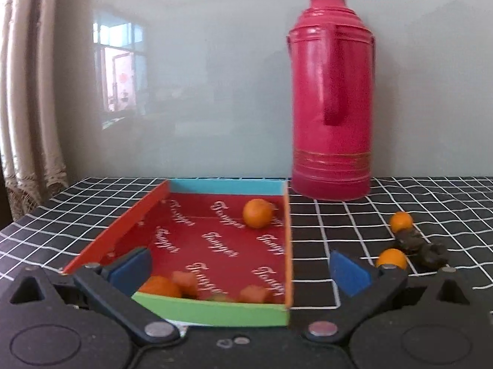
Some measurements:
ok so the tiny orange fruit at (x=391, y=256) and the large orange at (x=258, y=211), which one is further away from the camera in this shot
The large orange is further.
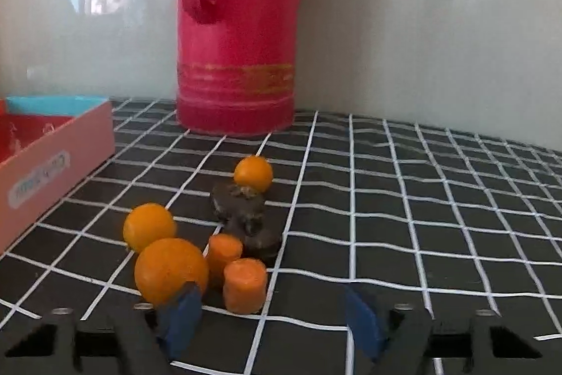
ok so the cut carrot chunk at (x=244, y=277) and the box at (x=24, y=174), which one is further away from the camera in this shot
The box is further.
